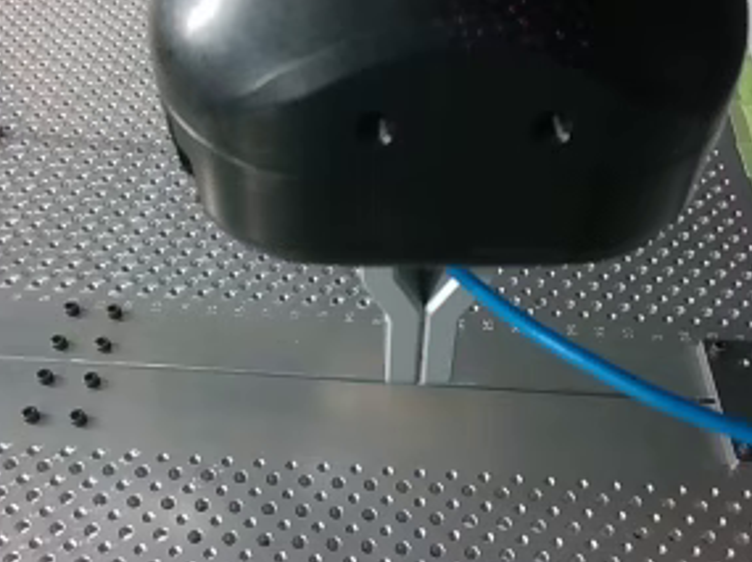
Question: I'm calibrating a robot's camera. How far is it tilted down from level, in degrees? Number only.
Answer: 46

